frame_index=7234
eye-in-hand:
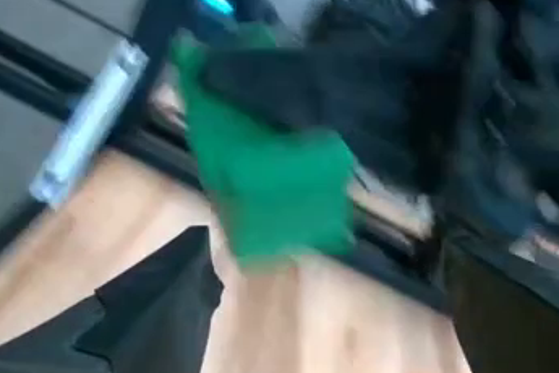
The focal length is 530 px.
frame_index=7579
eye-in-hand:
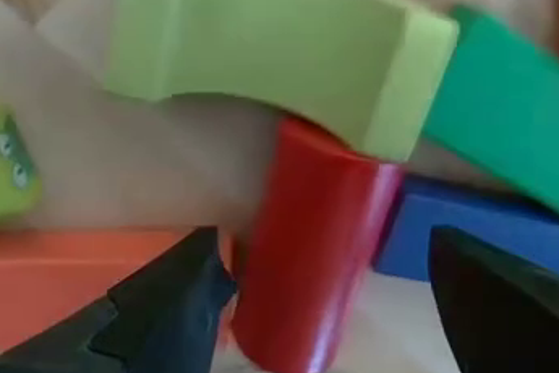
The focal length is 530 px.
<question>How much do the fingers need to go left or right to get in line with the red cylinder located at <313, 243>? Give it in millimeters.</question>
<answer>left: 4</answer>
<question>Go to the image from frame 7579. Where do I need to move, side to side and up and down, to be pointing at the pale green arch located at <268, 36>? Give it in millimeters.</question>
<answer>left: 14, up: 43</answer>
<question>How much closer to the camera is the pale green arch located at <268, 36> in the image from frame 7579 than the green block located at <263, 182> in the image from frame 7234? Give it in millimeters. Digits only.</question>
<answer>35</answer>
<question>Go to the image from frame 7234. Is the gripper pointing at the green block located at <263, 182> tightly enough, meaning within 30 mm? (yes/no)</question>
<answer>Yes</answer>
